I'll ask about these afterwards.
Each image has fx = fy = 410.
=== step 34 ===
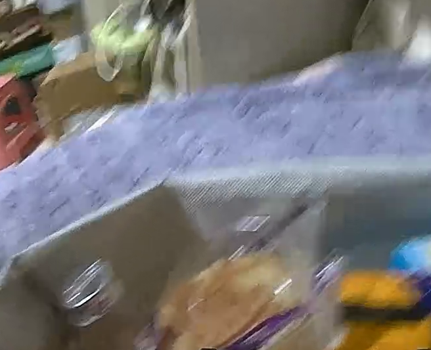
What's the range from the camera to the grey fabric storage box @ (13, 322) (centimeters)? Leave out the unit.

17.0

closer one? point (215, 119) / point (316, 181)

point (316, 181)

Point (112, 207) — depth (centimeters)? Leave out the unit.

21.5

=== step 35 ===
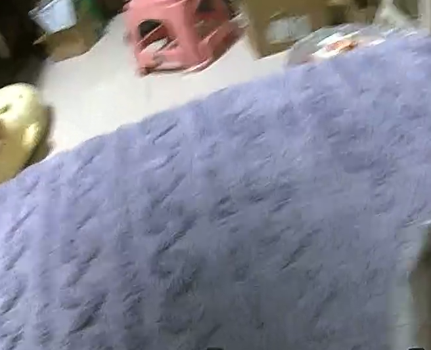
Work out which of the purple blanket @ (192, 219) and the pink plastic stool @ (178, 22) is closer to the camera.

purple blanket

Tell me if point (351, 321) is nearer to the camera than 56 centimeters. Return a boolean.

True

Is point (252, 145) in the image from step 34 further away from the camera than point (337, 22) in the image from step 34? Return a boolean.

False

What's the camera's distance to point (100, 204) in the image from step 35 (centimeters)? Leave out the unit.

37.7

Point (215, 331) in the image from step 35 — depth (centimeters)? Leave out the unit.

25.7

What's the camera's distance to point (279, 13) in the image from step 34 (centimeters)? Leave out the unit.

63.5

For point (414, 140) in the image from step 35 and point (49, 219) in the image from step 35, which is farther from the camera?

point (49, 219) in the image from step 35

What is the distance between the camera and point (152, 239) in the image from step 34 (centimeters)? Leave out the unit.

22.4

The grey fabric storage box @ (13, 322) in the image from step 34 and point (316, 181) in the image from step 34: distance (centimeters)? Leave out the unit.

17.4

